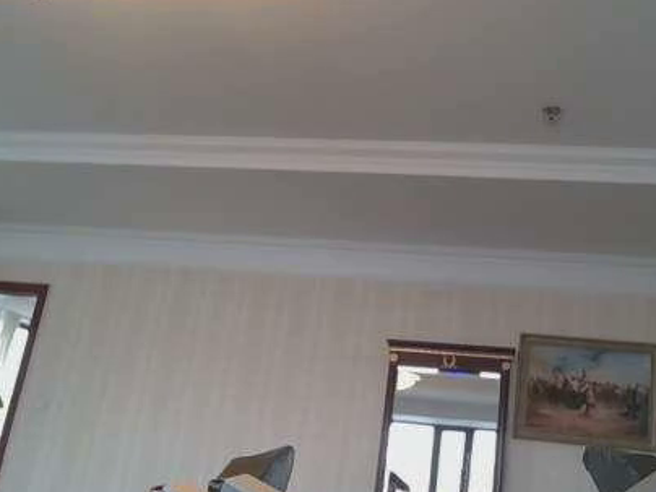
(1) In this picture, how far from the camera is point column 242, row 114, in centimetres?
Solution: 302.6 centimetres
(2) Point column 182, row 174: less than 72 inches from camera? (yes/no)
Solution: no
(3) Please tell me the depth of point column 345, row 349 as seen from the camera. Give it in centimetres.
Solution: 381.8 centimetres
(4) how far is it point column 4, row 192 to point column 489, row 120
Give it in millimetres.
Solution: 2865 millimetres
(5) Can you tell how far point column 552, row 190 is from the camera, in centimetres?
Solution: 299.1 centimetres
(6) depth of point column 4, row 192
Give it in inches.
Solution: 157.9 inches
